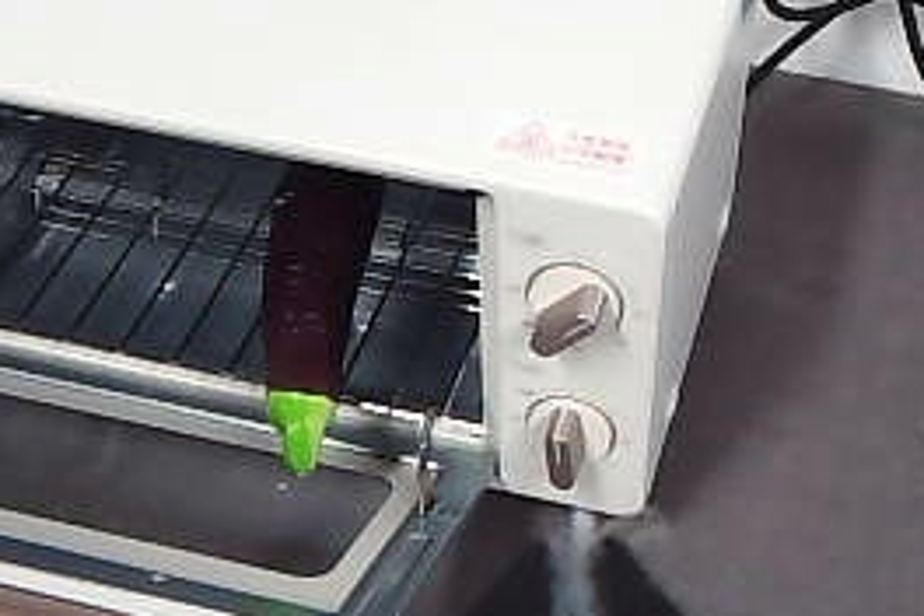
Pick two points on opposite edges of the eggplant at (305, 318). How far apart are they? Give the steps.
Physical size ~ 3.7 cm
Endpoints: (261, 309), (350, 328)
Apparent size = sqrt((350 - 261)**2 + (328 - 309)**2) = 91 px
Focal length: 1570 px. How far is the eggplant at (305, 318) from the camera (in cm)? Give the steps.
Depth = focal length * physical size / apparent size = 1570 * 3.7 / 91 = 63.8 cm
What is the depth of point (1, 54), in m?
0.601
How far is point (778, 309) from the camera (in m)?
0.809
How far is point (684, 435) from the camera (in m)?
0.745
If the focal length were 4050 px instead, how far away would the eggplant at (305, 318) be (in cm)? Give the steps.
Depth = focal length * physical size / apparent size = 4050 * 3.7 / 91 = 164.7 cm
